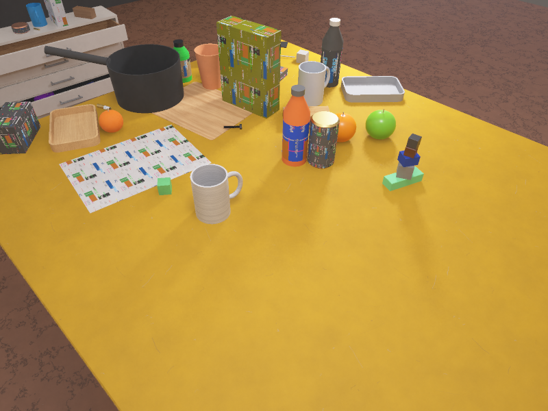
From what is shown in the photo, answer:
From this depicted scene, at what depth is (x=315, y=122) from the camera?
37.31 inches

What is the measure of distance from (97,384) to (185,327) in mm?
963

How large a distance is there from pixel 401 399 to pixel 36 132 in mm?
1055

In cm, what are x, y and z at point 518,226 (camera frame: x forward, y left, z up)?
(89.0, -51.0, -4.4)

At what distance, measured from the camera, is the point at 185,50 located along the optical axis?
1284 mm

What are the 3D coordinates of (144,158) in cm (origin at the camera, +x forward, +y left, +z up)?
(104.3, 31.7, 11.5)

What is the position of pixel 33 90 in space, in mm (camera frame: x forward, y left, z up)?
(2422, 1364, 652)

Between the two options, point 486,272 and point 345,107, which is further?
point 345,107

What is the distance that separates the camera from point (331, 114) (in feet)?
3.187

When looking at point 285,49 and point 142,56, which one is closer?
point 142,56

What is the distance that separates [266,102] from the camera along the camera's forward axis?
1.147 meters

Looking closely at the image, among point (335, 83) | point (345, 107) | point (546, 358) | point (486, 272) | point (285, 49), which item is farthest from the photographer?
point (285, 49)

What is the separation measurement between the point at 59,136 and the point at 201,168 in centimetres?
48.1

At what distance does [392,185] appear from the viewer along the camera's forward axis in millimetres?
953

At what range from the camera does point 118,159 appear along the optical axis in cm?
103.9

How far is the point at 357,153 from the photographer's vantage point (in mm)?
1069

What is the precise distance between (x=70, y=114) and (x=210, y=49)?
0.442 metres

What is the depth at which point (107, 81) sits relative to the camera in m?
2.637

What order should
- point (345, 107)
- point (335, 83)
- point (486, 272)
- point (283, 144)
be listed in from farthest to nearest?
point (335, 83) → point (345, 107) → point (283, 144) → point (486, 272)

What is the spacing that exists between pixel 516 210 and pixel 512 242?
0.103 meters

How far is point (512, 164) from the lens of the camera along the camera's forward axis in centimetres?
104.5

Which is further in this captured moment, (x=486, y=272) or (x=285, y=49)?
(x=285, y=49)

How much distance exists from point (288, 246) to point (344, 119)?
39.4 centimetres
